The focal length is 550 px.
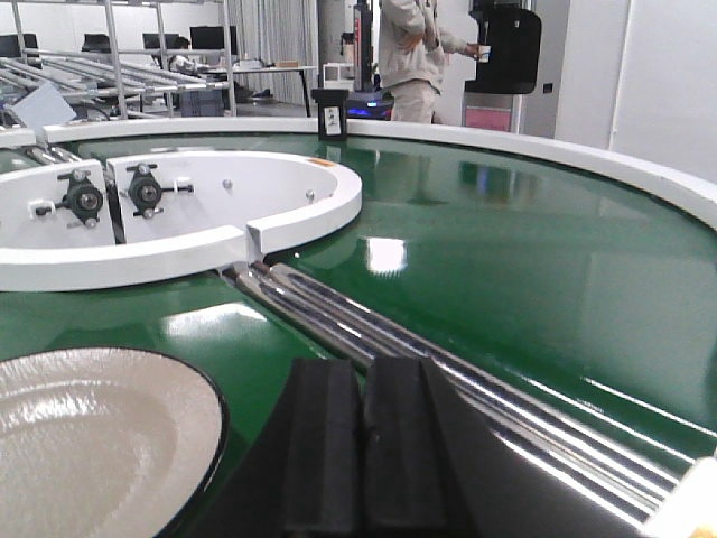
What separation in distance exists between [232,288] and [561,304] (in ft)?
1.13

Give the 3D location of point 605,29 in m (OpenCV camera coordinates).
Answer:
(1.300, -1.160, 2.912)

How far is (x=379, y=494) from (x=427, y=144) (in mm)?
1352

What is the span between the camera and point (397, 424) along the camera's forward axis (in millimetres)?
94

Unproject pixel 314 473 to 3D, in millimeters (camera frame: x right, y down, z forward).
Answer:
(-6, 32, 81)

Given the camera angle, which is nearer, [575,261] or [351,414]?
[351,414]

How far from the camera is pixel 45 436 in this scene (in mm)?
349

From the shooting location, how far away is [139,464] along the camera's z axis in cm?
33.0

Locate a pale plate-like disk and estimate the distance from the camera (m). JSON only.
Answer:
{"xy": [91, 438], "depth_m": 0.348}

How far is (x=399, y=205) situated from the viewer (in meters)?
0.90

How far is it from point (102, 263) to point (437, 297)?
351 mm

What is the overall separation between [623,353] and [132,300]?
18.30 inches

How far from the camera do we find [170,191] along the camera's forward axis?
1.09 m

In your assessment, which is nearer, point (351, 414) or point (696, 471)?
point (351, 414)

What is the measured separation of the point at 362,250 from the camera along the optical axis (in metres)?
0.72

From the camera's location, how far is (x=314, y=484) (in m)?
0.08

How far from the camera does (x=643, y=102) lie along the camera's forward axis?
288.5 cm
